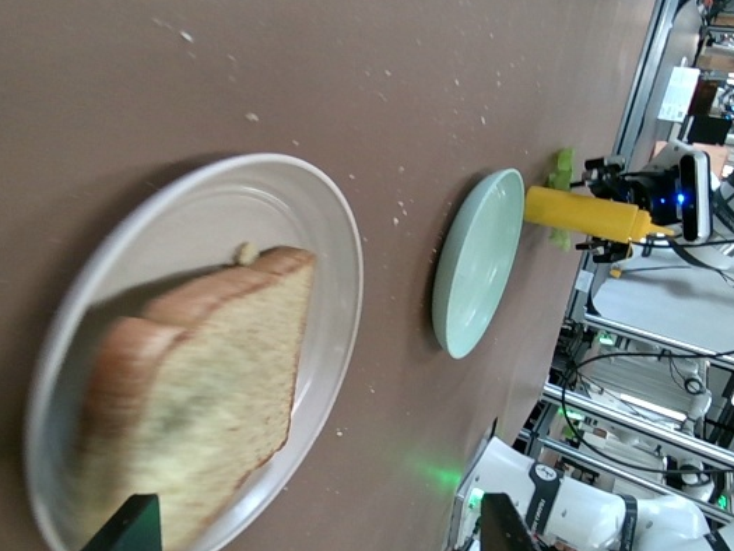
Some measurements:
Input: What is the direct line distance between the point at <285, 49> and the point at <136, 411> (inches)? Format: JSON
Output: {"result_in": 6.7}
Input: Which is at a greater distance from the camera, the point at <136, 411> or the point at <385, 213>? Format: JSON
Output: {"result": "point at <385, 213>"}
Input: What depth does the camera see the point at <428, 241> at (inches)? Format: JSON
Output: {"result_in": 18.4}
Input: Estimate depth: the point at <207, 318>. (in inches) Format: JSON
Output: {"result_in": 8.1}
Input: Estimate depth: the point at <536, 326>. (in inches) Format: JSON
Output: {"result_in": 45.2}
